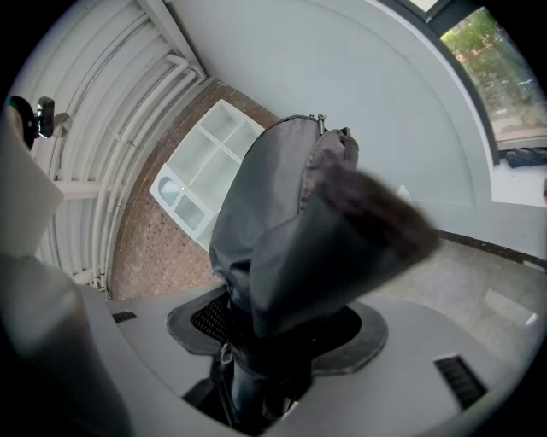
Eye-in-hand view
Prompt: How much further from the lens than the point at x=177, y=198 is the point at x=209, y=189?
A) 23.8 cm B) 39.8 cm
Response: A

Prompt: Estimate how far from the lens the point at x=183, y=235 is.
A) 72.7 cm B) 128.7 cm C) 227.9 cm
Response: B

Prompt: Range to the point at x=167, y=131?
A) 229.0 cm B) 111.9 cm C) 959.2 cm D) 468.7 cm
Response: B

